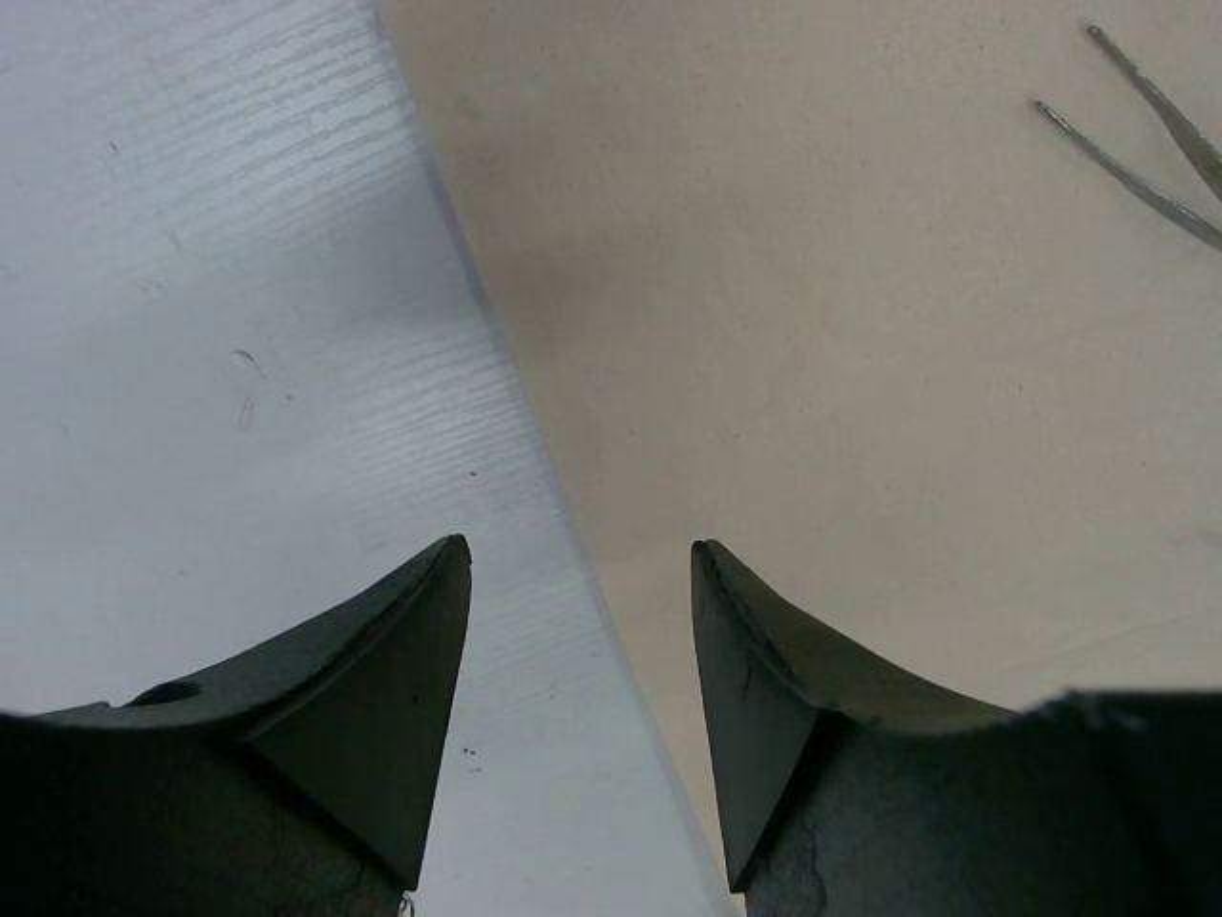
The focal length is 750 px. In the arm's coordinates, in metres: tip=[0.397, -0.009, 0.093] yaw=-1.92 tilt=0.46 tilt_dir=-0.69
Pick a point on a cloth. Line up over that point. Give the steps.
Cloth: at (860, 344)
Spot straight below the gripper: (550, 410)
Gap right in the image ≈ 0.092 m
Gap up in the image ≈ 0.016 m
Image right, in the arm's axes = (cos(yaw), sin(yaw)) = (cos(-1.92), sin(-1.92)) = (-0.342, -0.940)
Image up, in the arm's axes = (-sin(yaw), cos(yaw)) = (0.940, -0.342)
Move = gap right × image right + gap up × image up = 0.092 × (-0.342, -0.940) + 0.016 × (0.940, -0.342) = (-0.016, -0.092) m
New position = tip + move = (0.397, -0.009) + (-0.016, -0.092) = (0.381, -0.101) m
Distance to move = √((-0.016)² + (-0.092)²) = 0.093 m
Lined up before moving (within 0.02 m)? 0.093 ≥ 0.02, so no
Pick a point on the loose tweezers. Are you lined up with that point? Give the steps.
Loose tweezers: at (1188, 140)
Spot straight below the gripper: (550, 410)
Gap right in the image ≈ 0.182 m
Gap up in the image ≈ 0.072 m
Image right, in the arm's axes = (cos(yaw), sin(yaw)) = (cos(-1.92), sin(-1.92)) = (-0.342, -0.940)
Image up, in the arm's axes = (-sin(yaw), cos(yaw)) = (0.940, -0.342)
Move = gap right × image right + gap up × image up = 0.182 × (-0.342, -0.940) + 0.072 × (0.940, -0.342) = (0.005, -0.196) m
New position = tip + move = (0.397, -0.009) + (0.005, -0.196) = (0.402, -0.205) m
Distance to move = √(0.005² + (-0.196)²) = 0.196 m
Lined up (within 0.02 m)? 0.196 ≥ 0.02, so no
